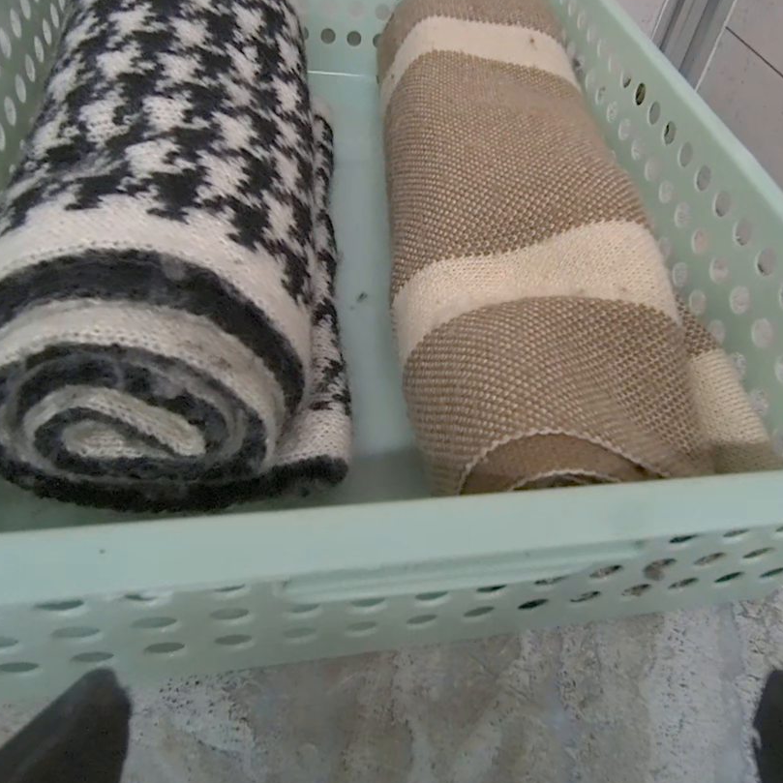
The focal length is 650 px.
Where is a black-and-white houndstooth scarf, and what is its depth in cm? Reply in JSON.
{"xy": [149, 372], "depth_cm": 14.8}
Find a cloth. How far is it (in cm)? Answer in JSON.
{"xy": [568, 379], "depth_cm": 16.7}
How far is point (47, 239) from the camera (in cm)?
15.7
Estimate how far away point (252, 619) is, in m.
0.141
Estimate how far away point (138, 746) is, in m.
0.154
